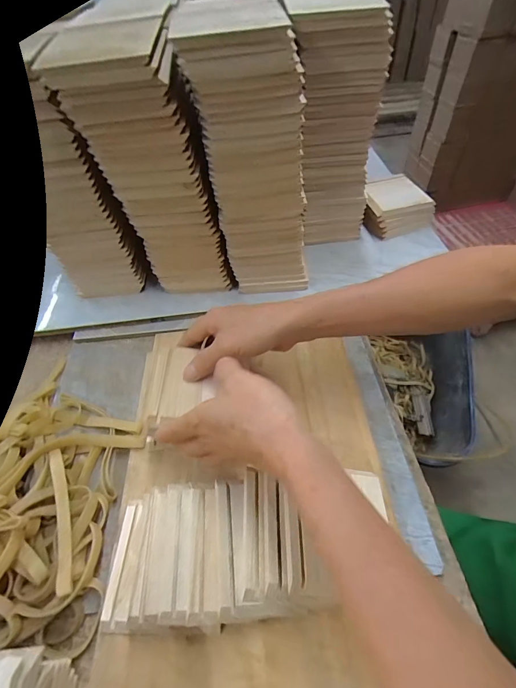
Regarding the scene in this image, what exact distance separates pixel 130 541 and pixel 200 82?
408mm

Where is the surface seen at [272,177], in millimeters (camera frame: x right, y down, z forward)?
(16, -181, 376)

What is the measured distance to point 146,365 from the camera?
464mm

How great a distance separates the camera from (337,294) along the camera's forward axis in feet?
1.070

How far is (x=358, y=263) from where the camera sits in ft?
1.795

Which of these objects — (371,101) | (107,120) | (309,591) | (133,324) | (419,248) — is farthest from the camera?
(419,248)

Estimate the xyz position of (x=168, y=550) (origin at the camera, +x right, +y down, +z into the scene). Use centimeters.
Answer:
(-7.2, 16.6, 28.8)

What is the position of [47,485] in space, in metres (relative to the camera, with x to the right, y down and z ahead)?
(-0.202, 0.135, 0.342)

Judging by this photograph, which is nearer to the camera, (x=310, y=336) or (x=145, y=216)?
(x=310, y=336)

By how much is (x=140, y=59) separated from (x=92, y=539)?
40.8cm

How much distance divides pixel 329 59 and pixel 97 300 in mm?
423

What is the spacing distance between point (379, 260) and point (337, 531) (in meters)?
0.447

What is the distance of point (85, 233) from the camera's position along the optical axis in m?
0.441

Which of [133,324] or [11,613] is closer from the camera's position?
[11,613]

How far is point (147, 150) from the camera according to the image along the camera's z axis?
0.346 metres

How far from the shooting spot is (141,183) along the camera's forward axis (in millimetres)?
379

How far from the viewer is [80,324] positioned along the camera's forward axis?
0.492 m

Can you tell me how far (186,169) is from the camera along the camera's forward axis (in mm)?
365

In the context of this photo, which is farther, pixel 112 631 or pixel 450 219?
pixel 450 219

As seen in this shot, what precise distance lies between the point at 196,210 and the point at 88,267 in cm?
18.2

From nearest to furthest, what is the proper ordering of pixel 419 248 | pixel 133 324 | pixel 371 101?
pixel 371 101 → pixel 133 324 → pixel 419 248

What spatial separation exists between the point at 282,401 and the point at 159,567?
0.559ft

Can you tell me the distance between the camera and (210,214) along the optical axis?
416 millimetres
